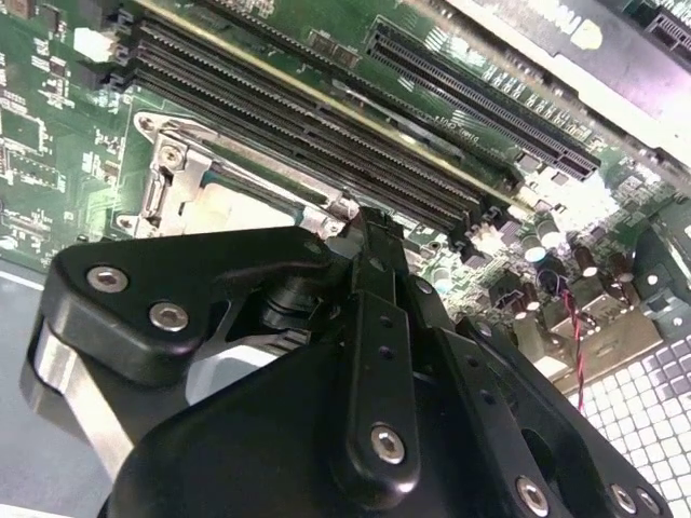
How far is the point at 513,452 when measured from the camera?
71mm

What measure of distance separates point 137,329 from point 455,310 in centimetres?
17.7

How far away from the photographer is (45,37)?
0.141 meters

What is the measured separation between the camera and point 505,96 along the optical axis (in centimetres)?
14.0

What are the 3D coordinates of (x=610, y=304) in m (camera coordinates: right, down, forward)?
(0.115, 0.021, 0.184)

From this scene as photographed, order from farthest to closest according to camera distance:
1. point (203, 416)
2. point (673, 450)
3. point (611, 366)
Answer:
point (611, 366), point (673, 450), point (203, 416)

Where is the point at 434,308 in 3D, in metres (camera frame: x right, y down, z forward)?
(0.025, 0.014, 0.116)

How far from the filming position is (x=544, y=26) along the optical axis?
6.5cm

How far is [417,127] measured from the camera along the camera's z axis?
151mm

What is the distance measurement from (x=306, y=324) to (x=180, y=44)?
9.9 cm

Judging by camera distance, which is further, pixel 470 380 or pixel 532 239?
pixel 532 239

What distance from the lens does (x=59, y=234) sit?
8.07 inches

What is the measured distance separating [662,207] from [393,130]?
11.1 centimetres

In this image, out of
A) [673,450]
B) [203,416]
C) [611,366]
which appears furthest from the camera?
[611,366]

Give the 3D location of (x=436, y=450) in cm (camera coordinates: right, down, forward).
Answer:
(1.6, 3.4, 7.4)

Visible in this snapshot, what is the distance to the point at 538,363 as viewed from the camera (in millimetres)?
197

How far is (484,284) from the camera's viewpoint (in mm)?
203

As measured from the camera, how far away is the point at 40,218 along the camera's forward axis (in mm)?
198

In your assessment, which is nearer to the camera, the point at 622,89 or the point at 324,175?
the point at 622,89

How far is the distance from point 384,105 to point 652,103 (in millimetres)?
88

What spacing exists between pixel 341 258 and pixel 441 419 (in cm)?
5.4

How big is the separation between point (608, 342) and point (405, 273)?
12.0 cm

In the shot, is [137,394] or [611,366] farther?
[611,366]
